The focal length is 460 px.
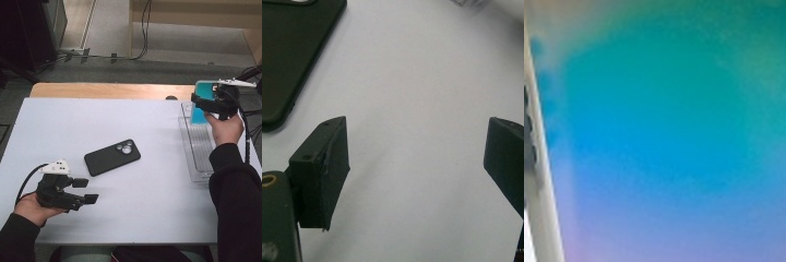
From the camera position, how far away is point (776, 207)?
3.45 inches

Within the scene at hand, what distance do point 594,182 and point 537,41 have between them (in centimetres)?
2.9

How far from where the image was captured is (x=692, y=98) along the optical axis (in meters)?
0.078

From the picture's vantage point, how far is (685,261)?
9.6cm

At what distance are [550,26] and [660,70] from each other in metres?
0.019

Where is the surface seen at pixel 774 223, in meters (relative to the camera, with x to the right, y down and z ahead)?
(0.023, 0.018, 0.089)

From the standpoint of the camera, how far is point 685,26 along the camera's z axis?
7.2 cm

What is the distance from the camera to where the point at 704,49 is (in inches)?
2.91

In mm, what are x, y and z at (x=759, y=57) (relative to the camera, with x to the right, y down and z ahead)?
(17, -12, 74)

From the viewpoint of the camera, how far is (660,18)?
72 mm

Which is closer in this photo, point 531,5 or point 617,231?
point 531,5

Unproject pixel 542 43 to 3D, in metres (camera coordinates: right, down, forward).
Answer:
(-0.019, -0.015, 0.076)

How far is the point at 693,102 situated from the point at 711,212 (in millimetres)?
24

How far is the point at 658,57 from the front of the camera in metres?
0.076

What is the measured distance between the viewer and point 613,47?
0.076m

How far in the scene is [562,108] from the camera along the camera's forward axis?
82 mm

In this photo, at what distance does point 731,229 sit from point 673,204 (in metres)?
0.013

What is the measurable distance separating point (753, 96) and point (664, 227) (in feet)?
0.108

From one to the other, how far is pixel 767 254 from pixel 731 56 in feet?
0.142
